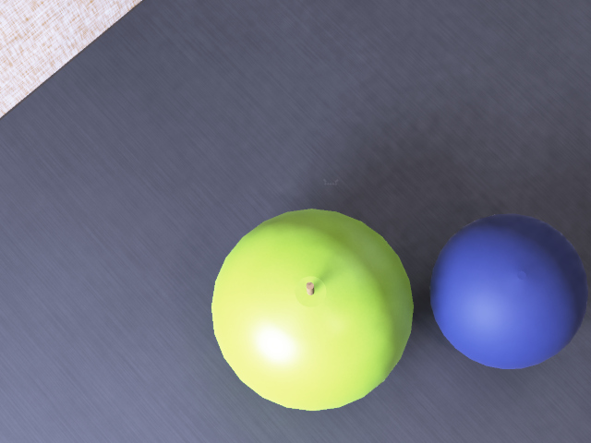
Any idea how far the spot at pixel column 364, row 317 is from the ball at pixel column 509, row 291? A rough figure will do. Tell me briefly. approx 5 centimetres
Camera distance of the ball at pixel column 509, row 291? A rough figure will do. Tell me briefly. Maybe 35 centimetres.
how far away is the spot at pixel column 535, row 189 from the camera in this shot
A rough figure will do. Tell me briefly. About 42 centimetres from the camera.
